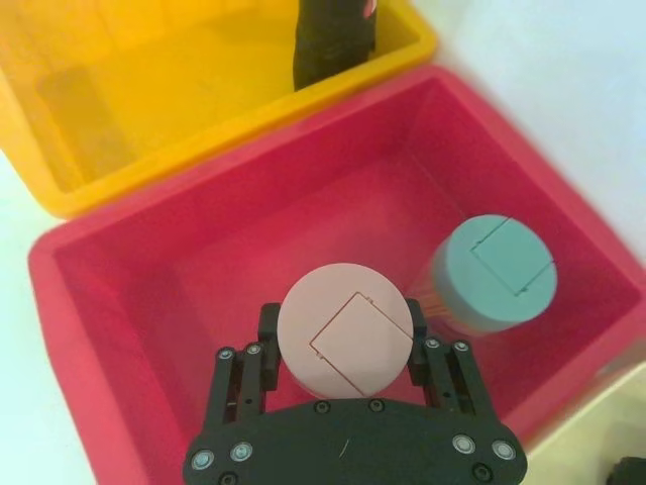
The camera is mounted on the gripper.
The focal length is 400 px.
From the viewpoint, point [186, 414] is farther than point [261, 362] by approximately 6.3 cm.
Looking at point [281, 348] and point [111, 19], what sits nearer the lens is point [281, 348].
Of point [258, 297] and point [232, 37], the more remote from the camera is point [232, 37].
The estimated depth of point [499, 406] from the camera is 17.3 cm.
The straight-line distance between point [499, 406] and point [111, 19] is 34.3 cm.
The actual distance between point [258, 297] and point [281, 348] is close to 9.2 cm.
